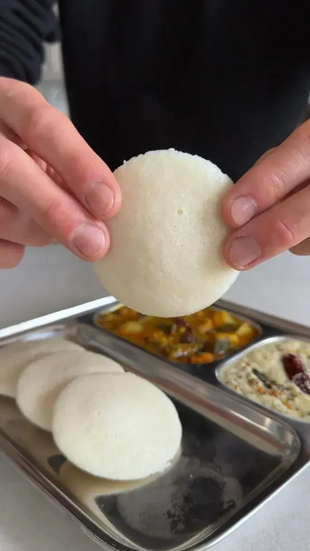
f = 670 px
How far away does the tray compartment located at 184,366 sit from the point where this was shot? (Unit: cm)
44.9 cm, roughly.
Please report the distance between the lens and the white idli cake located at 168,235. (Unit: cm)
Maybe 31.7 cm.
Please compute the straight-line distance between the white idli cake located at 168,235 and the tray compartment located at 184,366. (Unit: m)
Close to 0.155 m.
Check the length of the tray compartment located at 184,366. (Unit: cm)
I make the tray compartment located at 184,366 about 11.7 cm.
